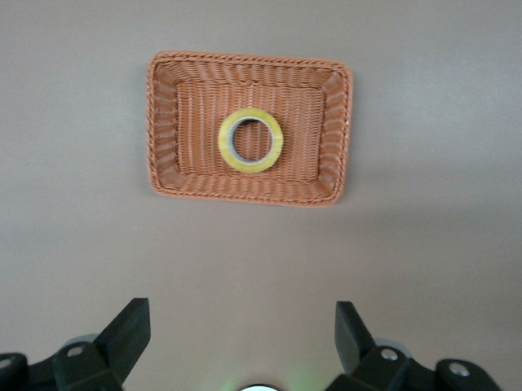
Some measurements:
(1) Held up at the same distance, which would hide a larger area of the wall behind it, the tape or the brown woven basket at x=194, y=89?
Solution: The brown woven basket
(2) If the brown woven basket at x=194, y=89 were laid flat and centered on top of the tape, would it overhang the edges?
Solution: Yes
